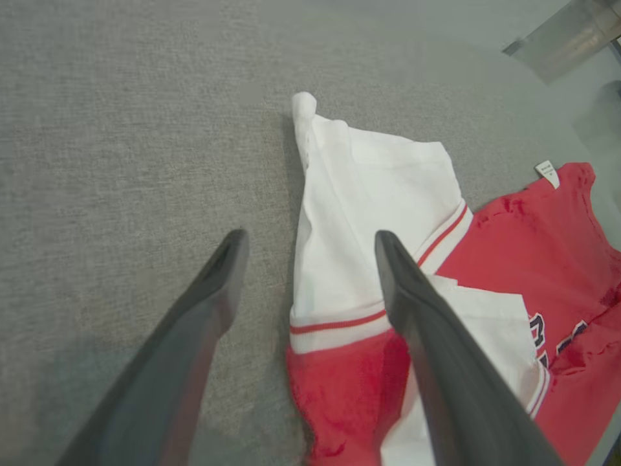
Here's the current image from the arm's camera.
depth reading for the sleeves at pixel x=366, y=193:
20.1 cm
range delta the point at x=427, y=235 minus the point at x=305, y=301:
6.6 cm
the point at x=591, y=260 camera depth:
31.9 cm
